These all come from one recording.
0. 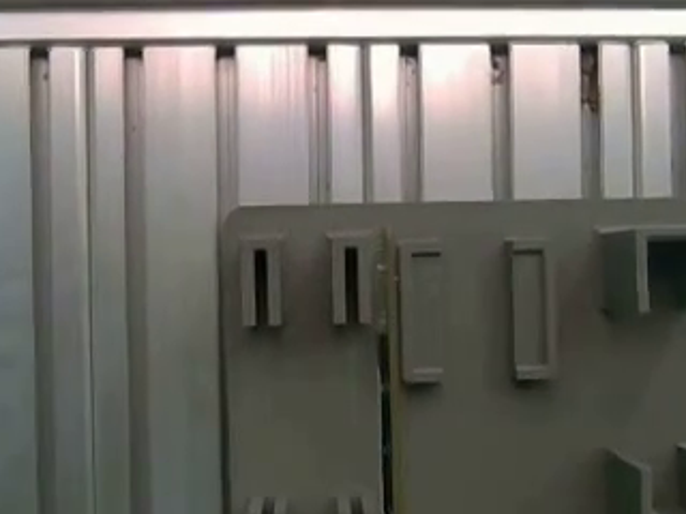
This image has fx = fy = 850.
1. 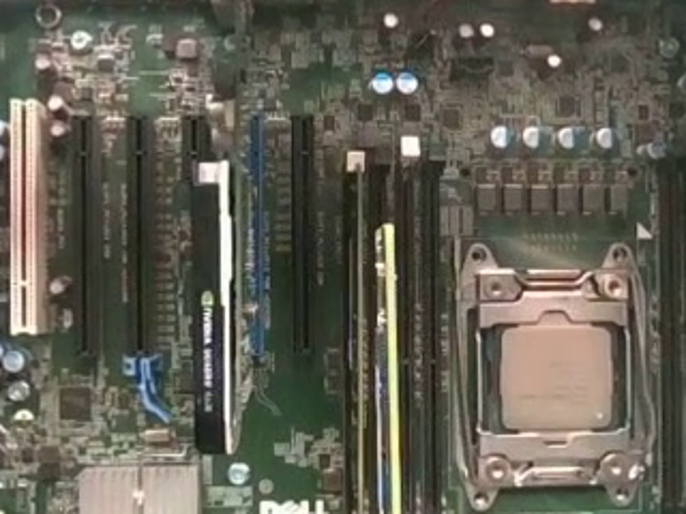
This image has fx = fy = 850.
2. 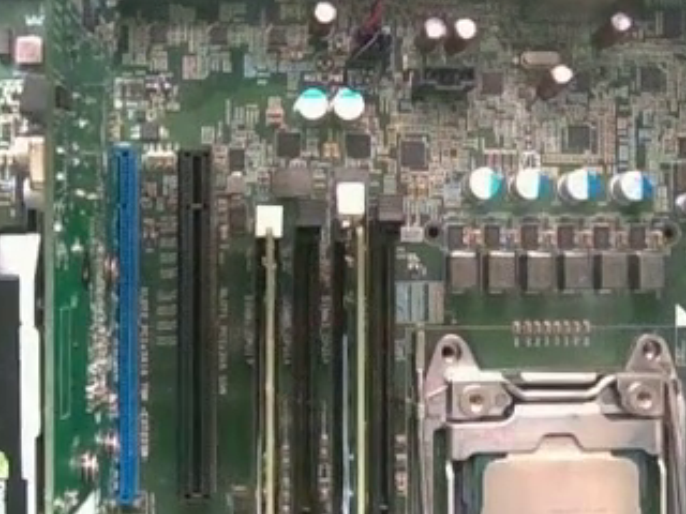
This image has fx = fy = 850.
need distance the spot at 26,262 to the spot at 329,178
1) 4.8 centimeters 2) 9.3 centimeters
2
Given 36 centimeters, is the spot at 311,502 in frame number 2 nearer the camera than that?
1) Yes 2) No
1
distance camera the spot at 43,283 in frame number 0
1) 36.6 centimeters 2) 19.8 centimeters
1
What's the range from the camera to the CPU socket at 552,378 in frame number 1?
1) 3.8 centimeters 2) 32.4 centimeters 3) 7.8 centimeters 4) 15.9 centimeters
2
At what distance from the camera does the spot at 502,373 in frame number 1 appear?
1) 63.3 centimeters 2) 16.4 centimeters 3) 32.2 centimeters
3
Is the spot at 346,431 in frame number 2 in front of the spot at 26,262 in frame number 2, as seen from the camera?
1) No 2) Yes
1
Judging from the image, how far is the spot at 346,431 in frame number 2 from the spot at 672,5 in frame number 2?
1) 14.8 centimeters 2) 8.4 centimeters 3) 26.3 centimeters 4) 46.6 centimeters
1
